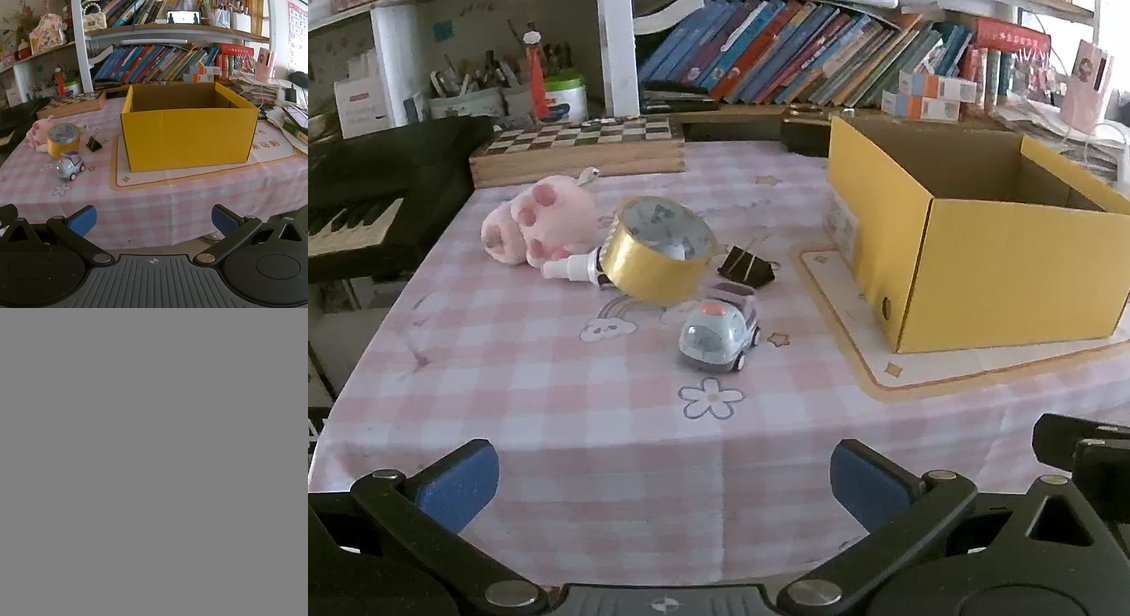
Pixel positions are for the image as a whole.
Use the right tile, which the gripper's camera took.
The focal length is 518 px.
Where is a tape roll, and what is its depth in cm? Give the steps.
Position in the image: (659, 258)
Opposite edges: (611, 230), (709, 273)
Size in the image = sqrt((709 - 611)**2 + (273 - 230)**2) = 107 px
Physical size ~ 7.9 cm
Distance = focal length * physical size / size in the image = 518 * 7.9 / 107 = 38.2 cm
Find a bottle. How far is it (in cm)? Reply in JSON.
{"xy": [572, 270], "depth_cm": 41.8}
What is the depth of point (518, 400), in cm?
32.2
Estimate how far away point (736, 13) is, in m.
0.735
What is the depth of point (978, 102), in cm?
77.4
